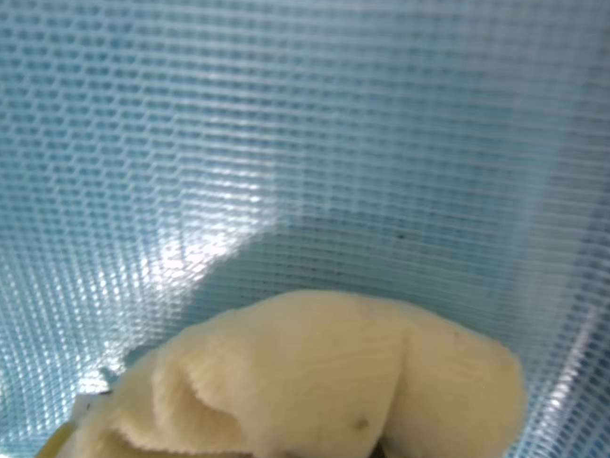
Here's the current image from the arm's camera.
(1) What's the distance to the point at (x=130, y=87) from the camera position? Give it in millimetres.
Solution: 78 millimetres
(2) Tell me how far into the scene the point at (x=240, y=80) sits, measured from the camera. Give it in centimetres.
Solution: 7.3 centimetres
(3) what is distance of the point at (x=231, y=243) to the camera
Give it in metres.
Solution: 0.087 metres
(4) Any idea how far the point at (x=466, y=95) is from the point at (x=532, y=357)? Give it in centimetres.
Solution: 6.8 centimetres
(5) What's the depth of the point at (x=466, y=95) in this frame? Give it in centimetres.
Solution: 6.4 centimetres
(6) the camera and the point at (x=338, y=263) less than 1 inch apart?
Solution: No
